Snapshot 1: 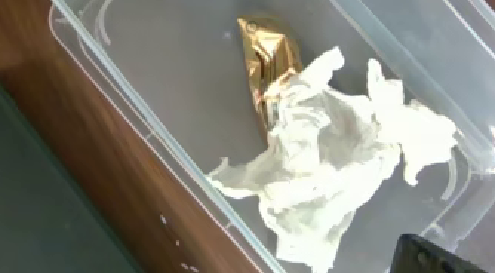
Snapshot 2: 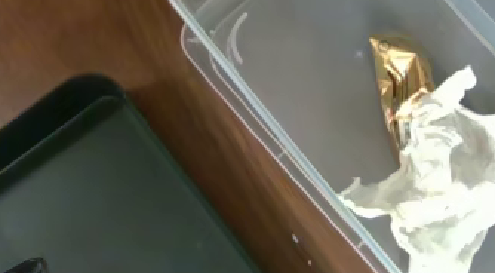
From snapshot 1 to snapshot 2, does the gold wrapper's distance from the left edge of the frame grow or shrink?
grow

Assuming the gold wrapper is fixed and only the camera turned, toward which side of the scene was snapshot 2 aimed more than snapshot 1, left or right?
left

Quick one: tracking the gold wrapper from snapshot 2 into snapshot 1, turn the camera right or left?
left

